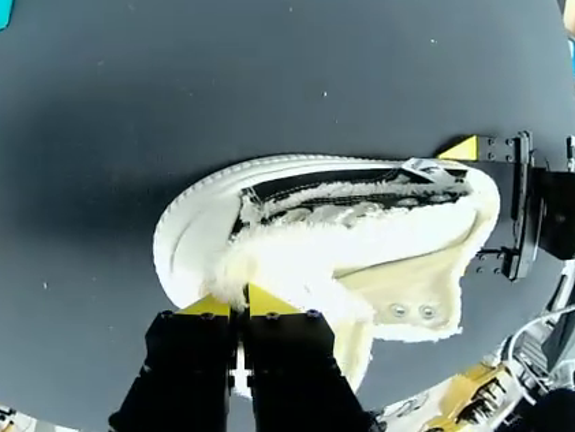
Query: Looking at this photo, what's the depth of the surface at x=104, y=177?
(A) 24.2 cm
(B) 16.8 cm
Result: B
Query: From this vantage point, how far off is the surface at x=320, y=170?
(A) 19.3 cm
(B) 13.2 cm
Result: A
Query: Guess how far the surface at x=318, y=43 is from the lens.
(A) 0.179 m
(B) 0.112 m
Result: A
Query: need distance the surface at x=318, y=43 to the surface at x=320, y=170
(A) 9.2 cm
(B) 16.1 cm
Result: A
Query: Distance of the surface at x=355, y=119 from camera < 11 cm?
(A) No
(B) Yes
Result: A
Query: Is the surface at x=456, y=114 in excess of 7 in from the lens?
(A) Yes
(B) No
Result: A
